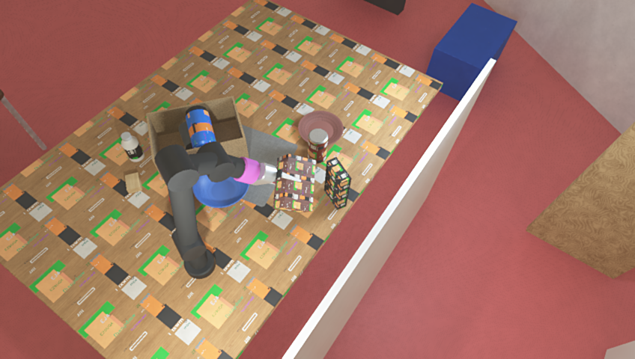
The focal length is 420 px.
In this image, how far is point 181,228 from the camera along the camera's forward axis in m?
1.027

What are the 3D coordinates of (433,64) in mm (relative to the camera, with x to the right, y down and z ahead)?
(747, -742, 2724)

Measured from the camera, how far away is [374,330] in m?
1.993

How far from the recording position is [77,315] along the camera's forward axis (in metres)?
1.185

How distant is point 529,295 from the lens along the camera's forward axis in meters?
2.113

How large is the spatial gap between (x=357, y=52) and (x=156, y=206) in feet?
3.408

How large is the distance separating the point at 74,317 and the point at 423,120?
2.189 meters

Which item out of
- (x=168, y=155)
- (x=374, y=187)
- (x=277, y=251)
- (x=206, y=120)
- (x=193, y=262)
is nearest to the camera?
(x=168, y=155)

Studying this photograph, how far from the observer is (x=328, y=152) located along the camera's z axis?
1522 mm

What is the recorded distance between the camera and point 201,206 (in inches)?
54.49

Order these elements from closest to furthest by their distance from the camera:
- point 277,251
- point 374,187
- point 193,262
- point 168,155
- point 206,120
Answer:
point 168,155, point 193,262, point 277,251, point 206,120, point 374,187

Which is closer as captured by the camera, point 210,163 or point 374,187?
point 210,163

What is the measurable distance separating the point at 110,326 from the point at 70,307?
135 millimetres

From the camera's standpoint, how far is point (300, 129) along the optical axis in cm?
155.2

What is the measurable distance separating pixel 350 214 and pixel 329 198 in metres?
0.930

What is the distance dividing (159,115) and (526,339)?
74.72 inches

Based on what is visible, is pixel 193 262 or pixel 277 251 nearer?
pixel 193 262

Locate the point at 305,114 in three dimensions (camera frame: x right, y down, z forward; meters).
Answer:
(-0.044, -0.244, 1.586)

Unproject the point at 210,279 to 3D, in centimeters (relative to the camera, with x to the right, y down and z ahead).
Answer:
(-32.0, 29.7, 125.4)

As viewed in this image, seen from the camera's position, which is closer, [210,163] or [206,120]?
[210,163]

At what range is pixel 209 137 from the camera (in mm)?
1381

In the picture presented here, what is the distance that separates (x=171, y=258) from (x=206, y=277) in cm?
12.9

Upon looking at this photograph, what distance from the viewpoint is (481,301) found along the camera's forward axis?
6.845ft
